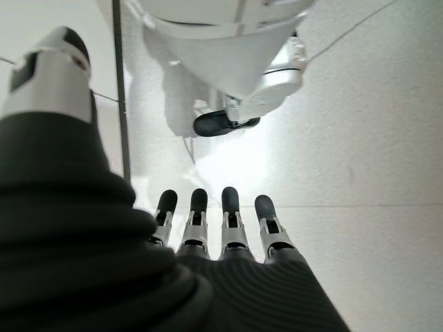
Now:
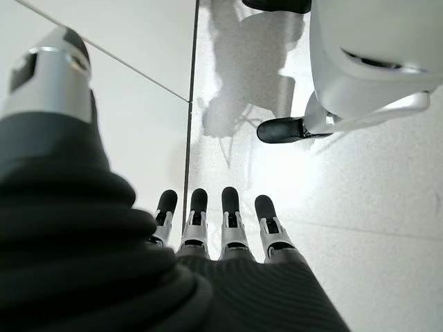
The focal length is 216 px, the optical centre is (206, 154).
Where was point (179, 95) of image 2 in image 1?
[105, 96]
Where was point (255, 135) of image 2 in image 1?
[193, 130]
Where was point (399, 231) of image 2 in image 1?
[323, 202]
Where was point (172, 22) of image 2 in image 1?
[83, 18]
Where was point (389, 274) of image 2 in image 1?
[320, 241]
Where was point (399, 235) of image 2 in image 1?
[323, 206]
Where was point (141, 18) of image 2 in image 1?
[37, 13]
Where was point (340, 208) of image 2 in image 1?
[274, 189]
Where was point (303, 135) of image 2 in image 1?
[233, 126]
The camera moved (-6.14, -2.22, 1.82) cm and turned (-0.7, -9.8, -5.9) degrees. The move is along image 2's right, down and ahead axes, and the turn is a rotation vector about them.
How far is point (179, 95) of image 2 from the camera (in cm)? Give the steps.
In image 1: (105, 96)
Lens distortion: small
Corrected for the turn = (105, 96) rotated by (0.7, 9.8, 5.9) degrees = (153, 89)
Disparity in x = 153 - 179 = -26 px
Pixels from centre = 153 - 206 = -53 px
Depth = (focal length * move right - pixels from centre * move ahead) / disparity = (216 * (-6.14) - (-53) * 1.82) / (-26) = (-1326.24 - (-96.46)) / (-26) = -1229.78 / (-26) = 47.3 cm
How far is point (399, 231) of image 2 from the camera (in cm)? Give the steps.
In image 1: (323, 202)
Lens distortion: too large to triangulate
Depth by eye ≈ 62.0 cm
